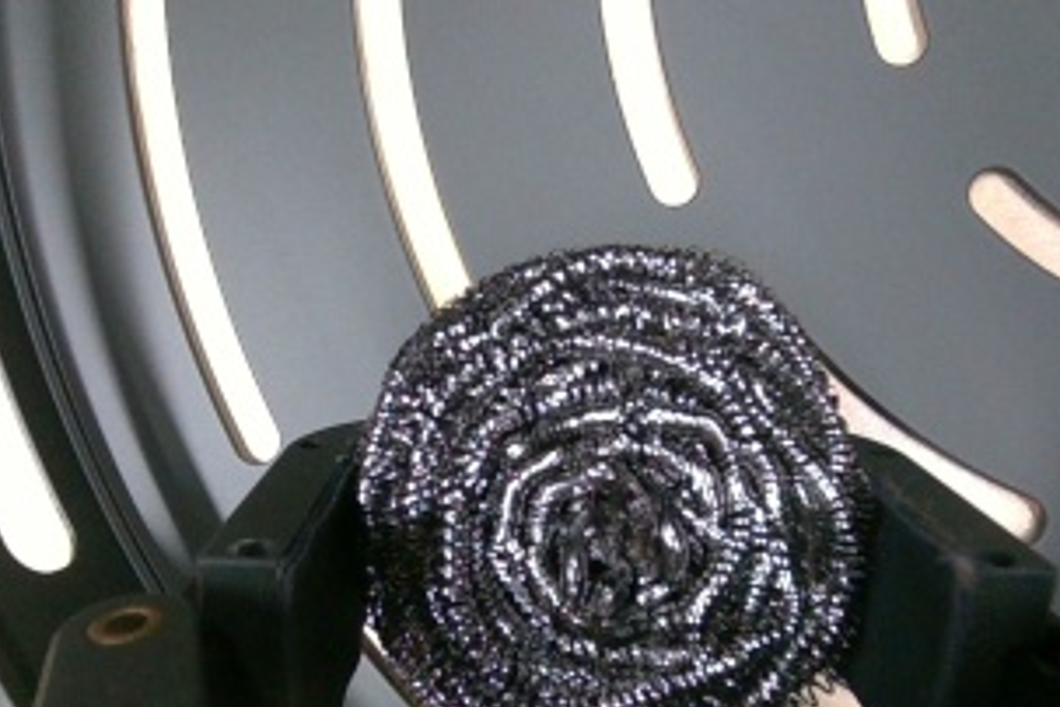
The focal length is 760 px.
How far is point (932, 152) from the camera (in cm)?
11.4
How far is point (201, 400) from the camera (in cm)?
12.8
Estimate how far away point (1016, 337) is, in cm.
11.5
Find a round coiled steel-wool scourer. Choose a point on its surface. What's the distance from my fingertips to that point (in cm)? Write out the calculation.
Where the fingertips would meet: at (569, 478), depth ≈ 11.2 cm
Round coiled steel-wool scourer: at (617, 484), depth ≈ 6.7 cm
Ahead = object depth - fingertip depth = 6.7 - 11.2 = -4.5 cm
Right of the fingertips ≈ 0.1 cm
Down from the fingertips ≈ -0.3 cm
Distance = √(ahead² + right² + down²) = √((-4.5)² + 0.1² + (-0.3)²) = 4.5 cm
